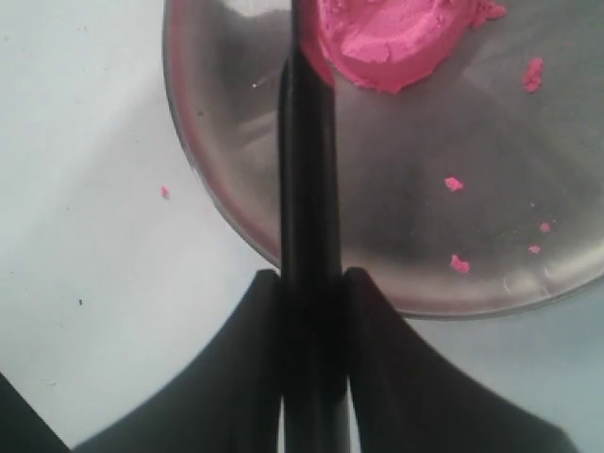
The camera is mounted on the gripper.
Question: distance from camera to the black knife seen at x=308, y=170?
Answer: 0.104 m

Question: distance from camera to the point at x=567, y=334?
Answer: 0.216 m

Question: distance from camera to the point at x=477, y=262?
Answer: 0.218 m

Question: distance from camera to the point at x=488, y=65?
Answer: 0.216 m

Question: distance from camera to the point at x=308, y=123?
Answer: 0.105 m

Question: distance from camera to the point at x=83, y=173?
Answer: 0.272 m

